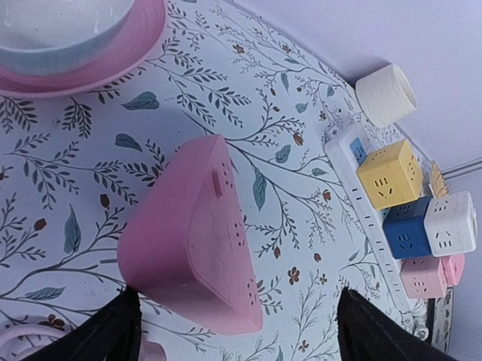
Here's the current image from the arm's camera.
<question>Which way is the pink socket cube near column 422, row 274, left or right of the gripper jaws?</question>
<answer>right</answer>
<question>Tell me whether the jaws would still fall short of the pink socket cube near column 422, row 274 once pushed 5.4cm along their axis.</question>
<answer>Yes</answer>
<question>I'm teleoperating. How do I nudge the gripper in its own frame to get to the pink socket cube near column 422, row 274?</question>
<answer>Right 24.5cm, down 14.5cm, forward 12.2cm</answer>
